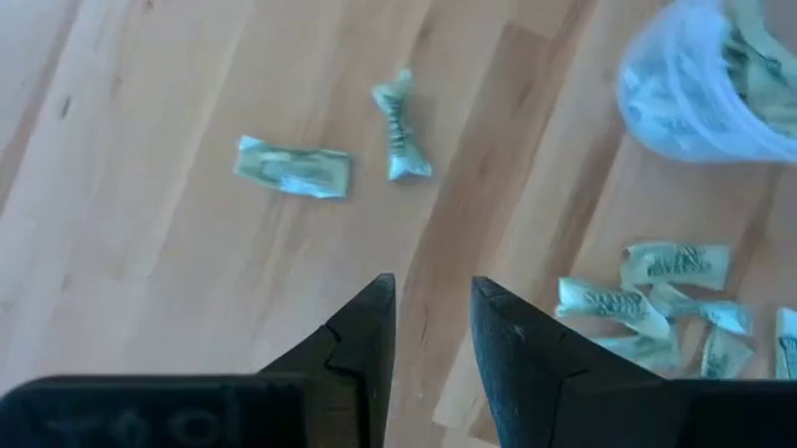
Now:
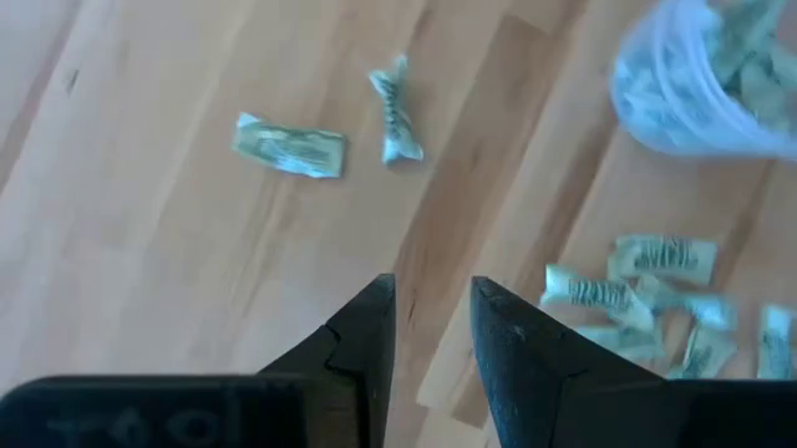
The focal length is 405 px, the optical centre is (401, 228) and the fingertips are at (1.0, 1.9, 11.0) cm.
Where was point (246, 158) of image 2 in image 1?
[249, 181]
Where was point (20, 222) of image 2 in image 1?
[17, 255]
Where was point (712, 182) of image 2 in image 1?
[723, 187]
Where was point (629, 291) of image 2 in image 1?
[644, 300]
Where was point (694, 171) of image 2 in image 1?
[704, 176]
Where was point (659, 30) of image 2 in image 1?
[670, 37]
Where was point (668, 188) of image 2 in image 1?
[678, 193]
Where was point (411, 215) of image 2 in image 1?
[420, 232]
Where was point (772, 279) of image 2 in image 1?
[787, 282]
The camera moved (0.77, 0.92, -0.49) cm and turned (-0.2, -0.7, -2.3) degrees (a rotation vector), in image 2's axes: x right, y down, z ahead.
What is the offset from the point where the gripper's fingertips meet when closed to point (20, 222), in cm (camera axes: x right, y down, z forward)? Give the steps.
Match in image 1: (17, 255)
Lens distortion: small
With the camera's turn undone = (17, 255) rotated by (0.2, 0.7, 2.3) degrees = (26, 238)
Disparity in y = 238 - 222 = 16 px
Pixels from centre = 238 - 228 = 10 px
Depth = (focal length × move down - pixels from centre × move ahead) / disparity = (405 × 0.92 - 10 × (-0.49)) / 16 = (372.6 - (-4.9)) / 16 = 377.5 / 16 = 23.6 cm
Right of the camera ≈ -22.5 cm
Down from the camera ≈ -0.3 cm
From the fingertips = (right, down, depth) - fingertips = (-22.5, -0.3, 23.6) - (1.0, 1.9, 11.0) = (-23.5, -2.2, 12.6) cm
Between the fingers? no
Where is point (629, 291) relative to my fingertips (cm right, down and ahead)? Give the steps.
Match in image 1: (644, 300)
Lens distortion: small
With the camera's turn undone = (644, 300) rotated by (0.2, 0.7, 2.3) degrees = (648, 309)
Disparity in x = 648 - 629 = 19 px
Pixels from centre = 648 - 401 = 247 px
Depth = (focal length × move right - pixels from centre × move ahead) / disparity = (405 × 0.77 - 247 × (-0.49)) / 19 = (311.85 - (-121.03)) / 19 = 432.88 / 19 = 22.8 cm
Right of the camera ≈ 13.0 cm
Down from the camera ≈ 3.6 cm
From the fingertips = (right, down, depth) - fingertips = (13.0, 3.6, 22.8) - (1.0, 1.9, 11.0) = (12.0, 1.7, 11.8) cm
Between the fingers? no
